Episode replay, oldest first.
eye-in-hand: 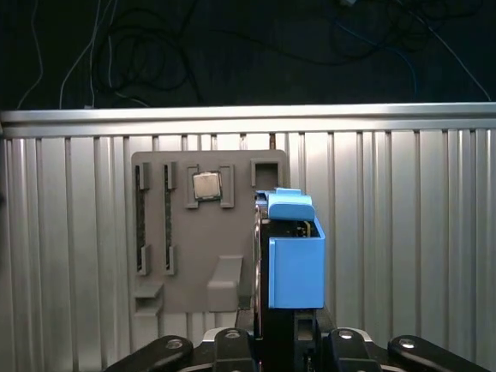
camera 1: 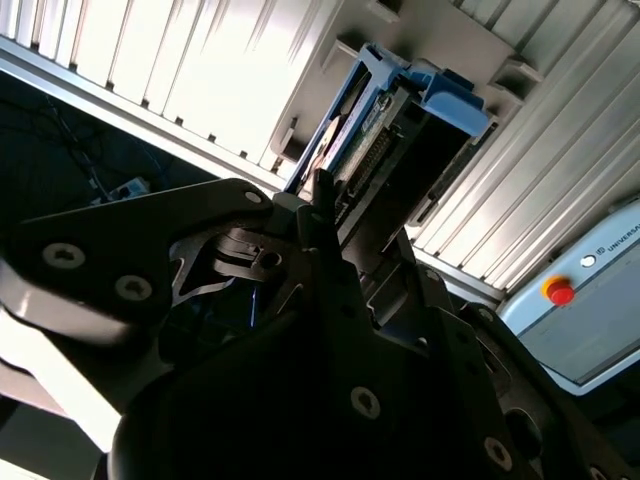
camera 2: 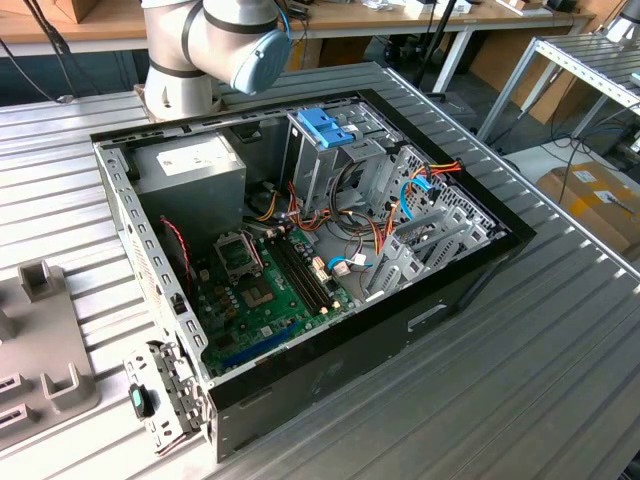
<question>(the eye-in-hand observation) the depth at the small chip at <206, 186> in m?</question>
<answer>Around 0.441 m.</answer>
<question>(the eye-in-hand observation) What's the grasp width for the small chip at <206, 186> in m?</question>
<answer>I'd put it at 0.035 m.</answer>
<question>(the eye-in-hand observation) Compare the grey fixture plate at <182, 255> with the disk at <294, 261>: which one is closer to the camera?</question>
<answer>That's the disk.</answer>
